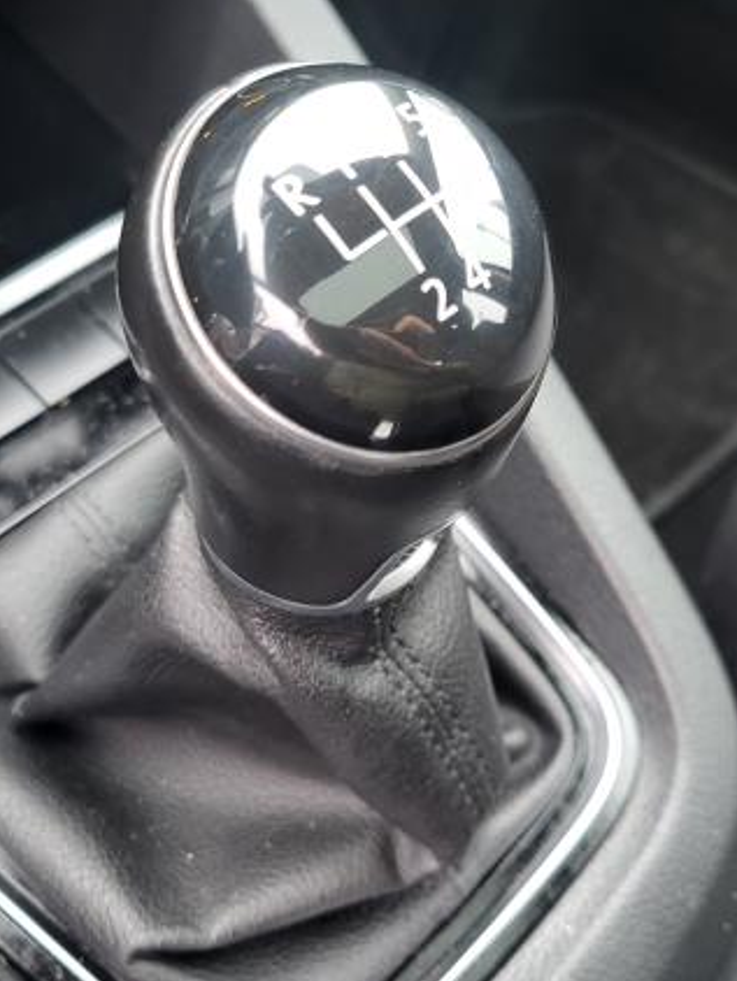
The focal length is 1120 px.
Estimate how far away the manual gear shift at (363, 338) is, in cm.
14.9
